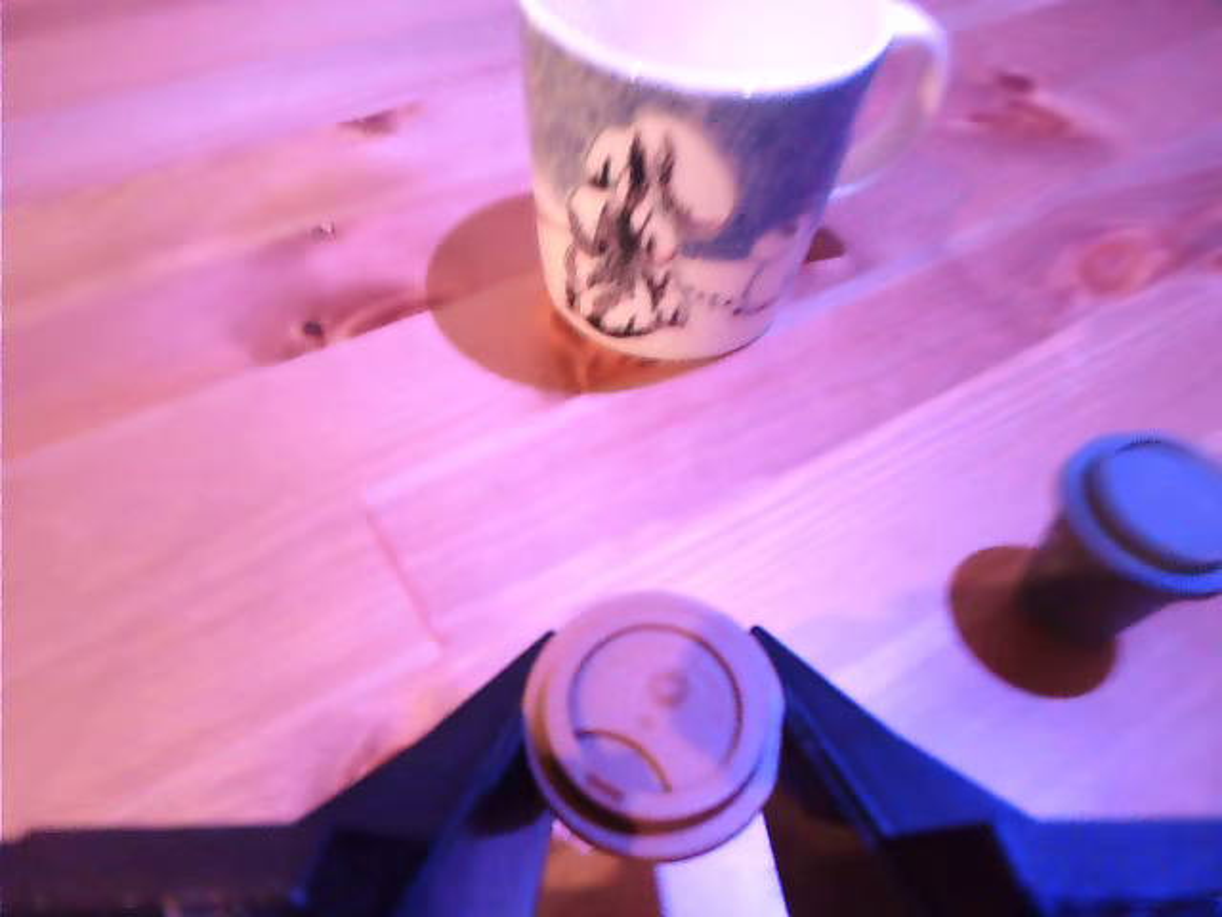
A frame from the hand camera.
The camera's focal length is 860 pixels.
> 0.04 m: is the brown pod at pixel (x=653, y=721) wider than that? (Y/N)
N.
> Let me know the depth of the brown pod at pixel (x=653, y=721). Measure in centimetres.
9.6 cm.
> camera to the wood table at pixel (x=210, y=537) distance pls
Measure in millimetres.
191 mm.
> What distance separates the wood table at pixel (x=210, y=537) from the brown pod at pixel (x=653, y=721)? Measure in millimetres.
134 mm.
